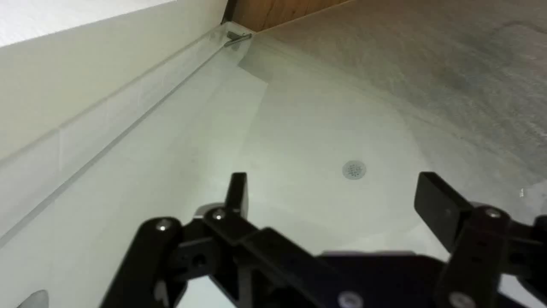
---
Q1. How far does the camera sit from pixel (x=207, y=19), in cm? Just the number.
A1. 87.8

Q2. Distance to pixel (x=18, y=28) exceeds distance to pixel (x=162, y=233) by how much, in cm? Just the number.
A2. 20.8

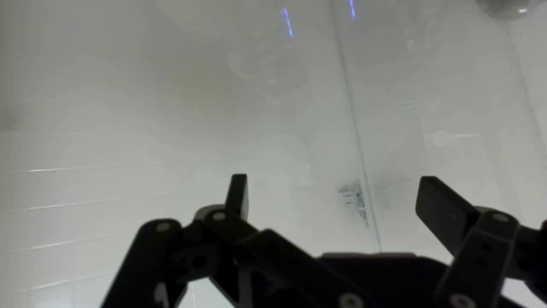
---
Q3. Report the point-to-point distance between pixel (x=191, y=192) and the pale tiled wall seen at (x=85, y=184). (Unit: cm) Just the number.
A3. 30.8

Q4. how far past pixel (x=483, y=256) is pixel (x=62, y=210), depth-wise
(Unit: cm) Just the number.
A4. 82.3

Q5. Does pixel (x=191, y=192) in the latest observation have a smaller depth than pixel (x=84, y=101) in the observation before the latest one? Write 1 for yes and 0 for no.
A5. 0

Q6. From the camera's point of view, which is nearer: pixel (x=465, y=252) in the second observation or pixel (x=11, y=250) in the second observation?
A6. pixel (x=465, y=252) in the second observation

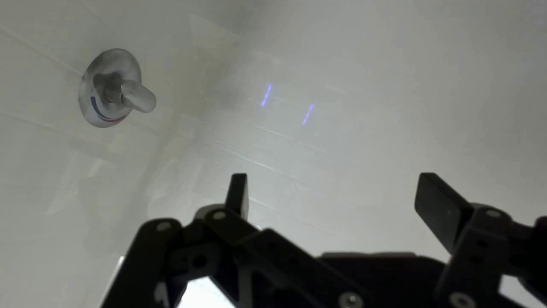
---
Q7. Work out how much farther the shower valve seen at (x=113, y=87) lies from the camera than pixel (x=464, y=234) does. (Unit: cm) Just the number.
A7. 56.1

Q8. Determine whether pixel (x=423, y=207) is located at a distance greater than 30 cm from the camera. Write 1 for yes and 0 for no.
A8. 0

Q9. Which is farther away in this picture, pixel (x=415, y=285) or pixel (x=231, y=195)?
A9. pixel (x=231, y=195)

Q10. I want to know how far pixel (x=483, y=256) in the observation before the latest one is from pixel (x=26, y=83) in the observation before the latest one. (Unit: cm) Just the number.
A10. 114.4

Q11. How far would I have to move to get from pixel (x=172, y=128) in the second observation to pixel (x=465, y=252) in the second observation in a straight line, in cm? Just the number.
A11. 103.9

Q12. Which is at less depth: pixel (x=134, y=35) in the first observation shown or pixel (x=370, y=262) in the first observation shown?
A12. pixel (x=370, y=262) in the first observation shown

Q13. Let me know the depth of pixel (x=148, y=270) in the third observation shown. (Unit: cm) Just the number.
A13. 8.7

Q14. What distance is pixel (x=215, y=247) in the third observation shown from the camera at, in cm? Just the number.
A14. 11.2

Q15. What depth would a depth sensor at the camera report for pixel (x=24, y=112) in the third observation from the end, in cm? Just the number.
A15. 35.0

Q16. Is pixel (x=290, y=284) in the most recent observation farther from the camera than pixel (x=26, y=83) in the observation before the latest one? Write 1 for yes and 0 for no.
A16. 0

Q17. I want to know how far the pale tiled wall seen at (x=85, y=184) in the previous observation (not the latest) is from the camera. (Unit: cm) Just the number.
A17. 93.7

